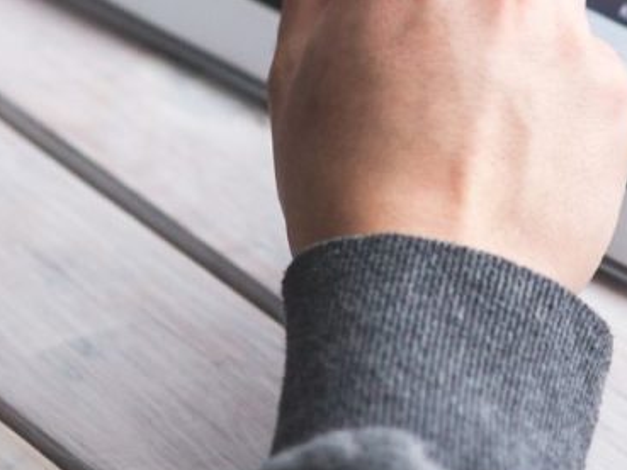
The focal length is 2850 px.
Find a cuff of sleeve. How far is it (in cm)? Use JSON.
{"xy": [442, 357], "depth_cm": 68.4}
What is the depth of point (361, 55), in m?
0.726
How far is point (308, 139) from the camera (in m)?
0.725
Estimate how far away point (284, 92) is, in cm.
74.0
